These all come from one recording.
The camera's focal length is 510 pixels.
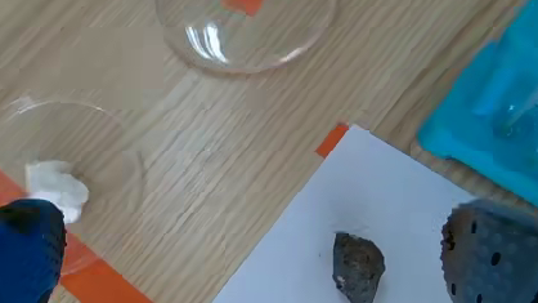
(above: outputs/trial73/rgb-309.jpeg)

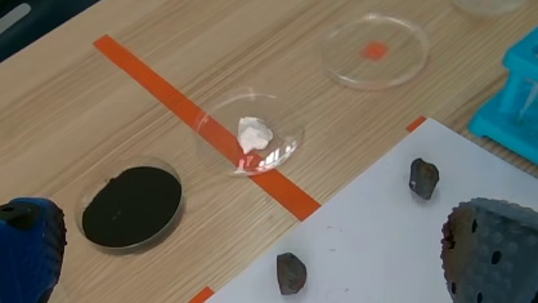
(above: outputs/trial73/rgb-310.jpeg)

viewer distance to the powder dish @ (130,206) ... 16 in.
